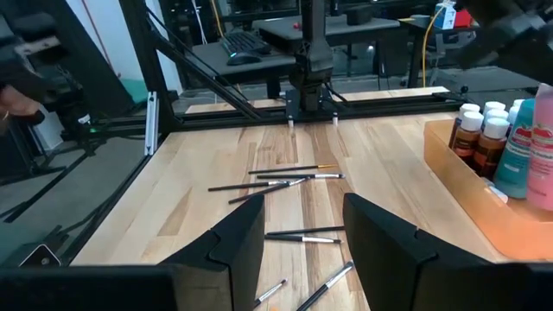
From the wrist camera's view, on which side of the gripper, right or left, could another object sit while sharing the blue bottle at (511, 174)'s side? right
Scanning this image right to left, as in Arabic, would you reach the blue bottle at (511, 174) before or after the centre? before
